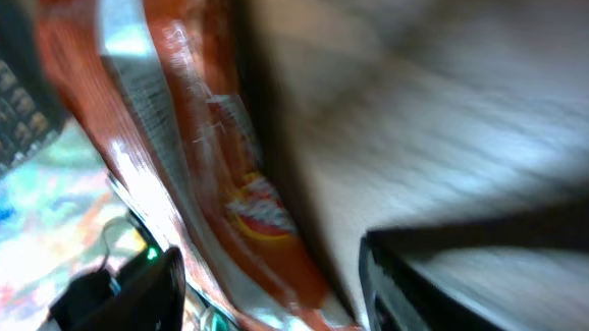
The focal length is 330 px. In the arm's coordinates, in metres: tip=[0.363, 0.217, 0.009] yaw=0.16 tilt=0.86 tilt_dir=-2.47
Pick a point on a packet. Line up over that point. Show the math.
Packet: pixel (136, 41)
Going straight down, the gripper lands at: (319, 215)
Gap right in the picture ≈ -0.050 m
Gap up in the picture ≈ 0.051 m
Picture right, in the arm's axes = (cos(yaw), sin(yaw)) = (cos(0.16), sin(0.16)) = (0.987, 0.159)
Picture up, in the arm's axes = (-sin(yaw), cos(yaw)) = (-0.159, 0.987)
Move = gap right × picture right + gap up × picture up = -0.050 × (0.987, 0.159) + 0.051 × (-0.159, 0.987) = (-0.057, 0.042) m
New position = tip + move = (0.363, 0.217) + (-0.057, 0.042) = (0.306, 0.259) m
Length of the move = √((-0.057)² + 0.042²) = 0.071 m
Lined up already (within 0.02 m)? 0.071 ≥ 0.02, so no
